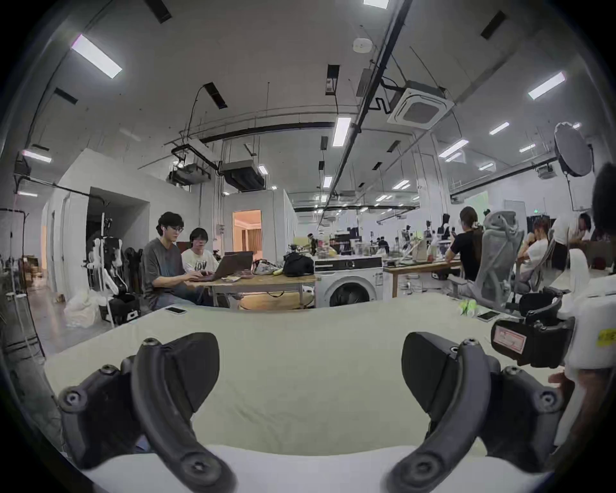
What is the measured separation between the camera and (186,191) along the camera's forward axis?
5054 millimetres

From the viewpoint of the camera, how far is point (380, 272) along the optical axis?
4.760 feet

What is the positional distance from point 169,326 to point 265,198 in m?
6.06

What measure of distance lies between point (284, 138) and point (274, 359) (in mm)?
7385

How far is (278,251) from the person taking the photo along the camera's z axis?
20.812 ft

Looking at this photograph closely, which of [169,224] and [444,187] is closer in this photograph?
[169,224]

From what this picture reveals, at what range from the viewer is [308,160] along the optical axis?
7.88 metres

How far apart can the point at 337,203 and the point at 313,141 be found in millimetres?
3246

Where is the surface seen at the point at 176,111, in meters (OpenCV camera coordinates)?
(-4.082, -4.186, 3.616)

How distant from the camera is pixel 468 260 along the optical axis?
117.9 centimetres

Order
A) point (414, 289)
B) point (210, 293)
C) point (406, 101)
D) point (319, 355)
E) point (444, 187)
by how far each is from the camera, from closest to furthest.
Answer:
1. point (319, 355)
2. point (210, 293)
3. point (406, 101)
4. point (414, 289)
5. point (444, 187)

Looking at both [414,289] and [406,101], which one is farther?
[414,289]

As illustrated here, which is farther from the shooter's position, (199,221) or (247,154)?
(247,154)

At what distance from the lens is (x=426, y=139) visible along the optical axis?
17.686ft

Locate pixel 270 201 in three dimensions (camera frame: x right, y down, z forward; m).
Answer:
(-1.349, -1.637, 6.325)

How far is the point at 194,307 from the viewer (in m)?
1.08

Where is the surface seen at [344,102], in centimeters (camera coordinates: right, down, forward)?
(107.1, -430.2, 425.3)

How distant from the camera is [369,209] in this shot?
8.38 metres

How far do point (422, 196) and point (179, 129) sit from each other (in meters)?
9.14

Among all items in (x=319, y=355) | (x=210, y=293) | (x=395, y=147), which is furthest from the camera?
(x=395, y=147)

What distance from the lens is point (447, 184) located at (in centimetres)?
537.2

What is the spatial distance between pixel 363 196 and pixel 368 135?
10.223ft

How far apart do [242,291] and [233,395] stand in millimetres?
1090
